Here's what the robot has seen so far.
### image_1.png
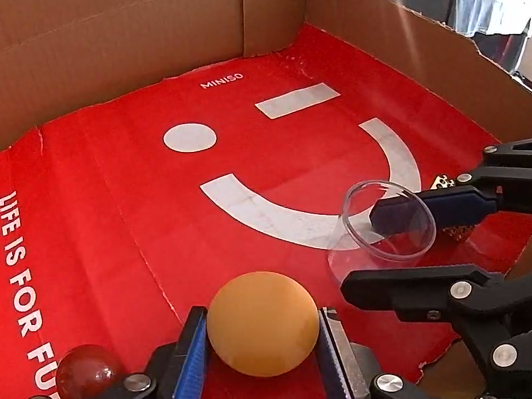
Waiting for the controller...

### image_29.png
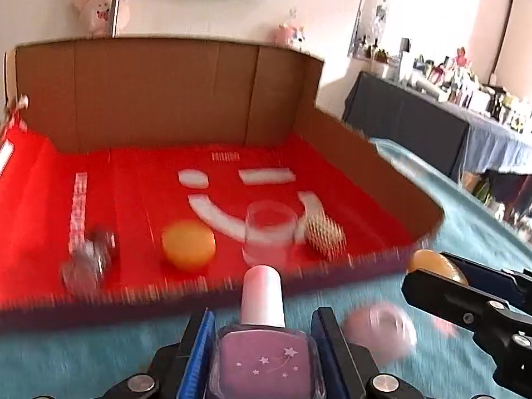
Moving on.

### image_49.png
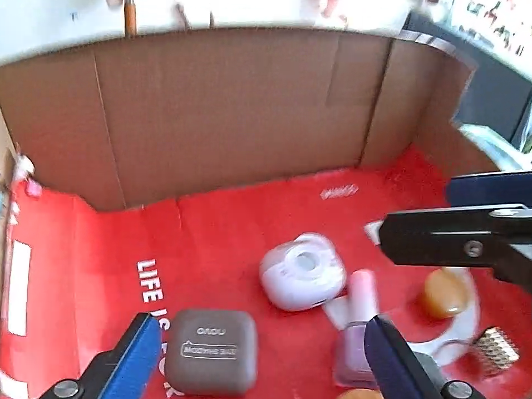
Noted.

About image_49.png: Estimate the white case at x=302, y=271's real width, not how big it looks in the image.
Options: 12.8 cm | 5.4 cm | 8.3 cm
5.4 cm
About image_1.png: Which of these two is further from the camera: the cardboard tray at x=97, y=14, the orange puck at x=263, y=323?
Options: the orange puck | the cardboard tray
the cardboard tray
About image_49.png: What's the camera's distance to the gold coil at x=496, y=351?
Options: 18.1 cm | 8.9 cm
18.1 cm
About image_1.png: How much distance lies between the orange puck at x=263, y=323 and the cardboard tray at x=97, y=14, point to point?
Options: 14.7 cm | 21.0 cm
21.0 cm
